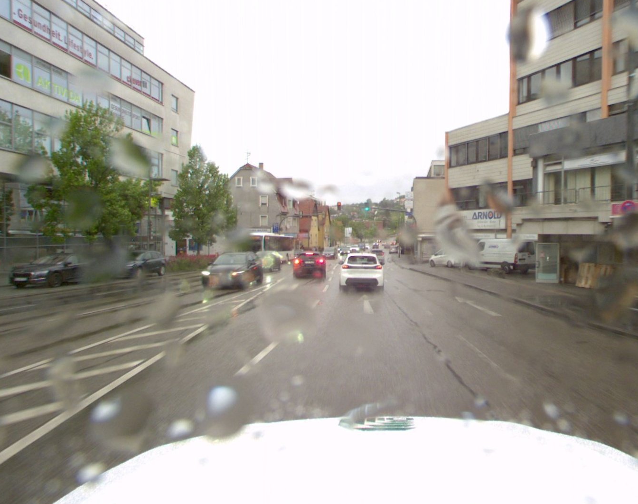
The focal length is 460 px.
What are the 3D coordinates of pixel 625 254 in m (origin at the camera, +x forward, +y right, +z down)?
(20.55, 14.78, 0.12)

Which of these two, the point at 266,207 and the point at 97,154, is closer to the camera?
the point at 97,154

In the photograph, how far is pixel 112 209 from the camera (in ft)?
100

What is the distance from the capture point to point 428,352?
6931mm

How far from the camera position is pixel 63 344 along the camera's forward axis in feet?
26.2

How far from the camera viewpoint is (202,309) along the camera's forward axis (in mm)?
12228

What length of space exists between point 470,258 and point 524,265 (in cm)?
424

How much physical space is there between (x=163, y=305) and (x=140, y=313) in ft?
4.84

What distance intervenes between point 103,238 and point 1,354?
3030cm

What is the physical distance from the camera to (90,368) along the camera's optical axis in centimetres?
647

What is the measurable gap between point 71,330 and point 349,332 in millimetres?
5395

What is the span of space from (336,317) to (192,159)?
41.5m

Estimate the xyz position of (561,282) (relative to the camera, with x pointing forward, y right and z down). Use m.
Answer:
(22.40, 12.52, 1.56)

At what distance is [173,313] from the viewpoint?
1192 centimetres

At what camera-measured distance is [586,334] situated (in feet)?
26.9

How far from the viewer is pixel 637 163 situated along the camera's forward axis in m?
18.6

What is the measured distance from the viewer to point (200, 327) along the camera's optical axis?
9333 mm

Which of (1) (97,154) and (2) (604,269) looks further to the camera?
(1) (97,154)

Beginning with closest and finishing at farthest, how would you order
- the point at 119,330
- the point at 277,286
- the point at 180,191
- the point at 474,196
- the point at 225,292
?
the point at 119,330 → the point at 225,292 → the point at 277,286 → the point at 474,196 → the point at 180,191

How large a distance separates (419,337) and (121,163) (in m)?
30.6

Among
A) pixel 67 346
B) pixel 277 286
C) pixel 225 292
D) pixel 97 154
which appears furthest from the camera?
pixel 97 154

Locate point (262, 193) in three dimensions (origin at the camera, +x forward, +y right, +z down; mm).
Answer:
(68636, -7757, -8437)

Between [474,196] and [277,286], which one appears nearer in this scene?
[277,286]
